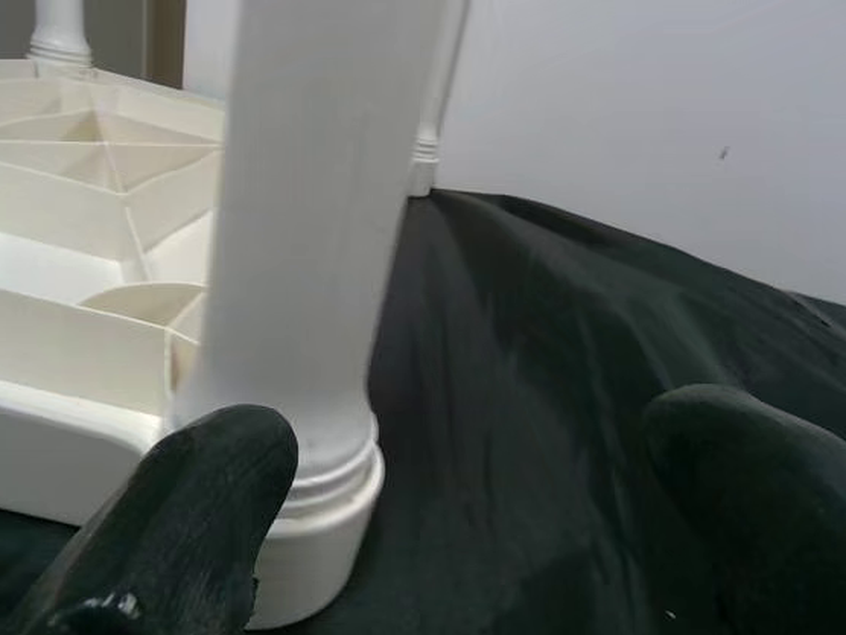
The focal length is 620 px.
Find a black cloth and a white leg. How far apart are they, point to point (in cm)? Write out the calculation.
Black cloth: at (533, 590), depth ≈ 17.5 cm
White leg: at (60, 41), depth ≈ 51.1 cm
Offset in the image plane ≈ 46.9 cm
Depth offset = 51.1 − 17.5 = 33.6 cm
Straight-line distance = √(offset in the image plane² + depth offset²) = √(46.9² + 33.6²) = 57.7 cm
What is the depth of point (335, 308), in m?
0.11
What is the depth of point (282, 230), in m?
0.10
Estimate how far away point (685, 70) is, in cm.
53.6
